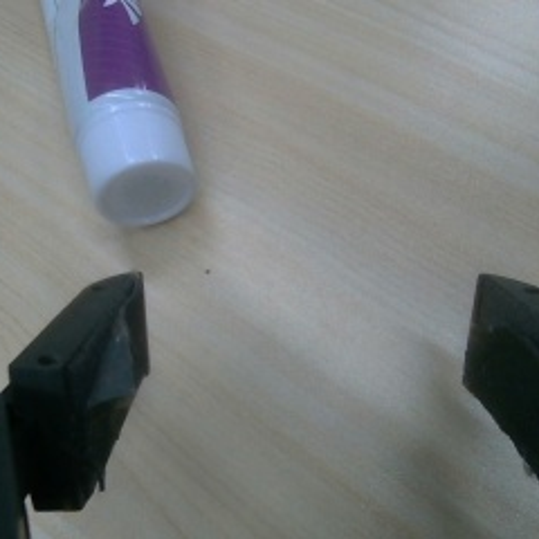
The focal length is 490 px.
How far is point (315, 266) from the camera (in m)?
0.133
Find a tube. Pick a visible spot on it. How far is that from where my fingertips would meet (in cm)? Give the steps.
Where the fingertips would meet: pixel (300, 297), depth ~ 11.2 cm
Tube: pixel (122, 111), depth ~ 11.9 cm
Ahead = object depth - fingertip depth = 11.9 - 11.2 = 0.7 cm
Right of the fingertips ~ -4.3 cm
Down from the fingertips ~ -4.5 cm
Total distance = sqrt(ahead**2 + right**2 + down**2) = sqrt(0.7**2 + (-4.3)**2 + (-4.5)**2) = 6.3 cm
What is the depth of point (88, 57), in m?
0.126
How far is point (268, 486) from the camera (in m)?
0.113
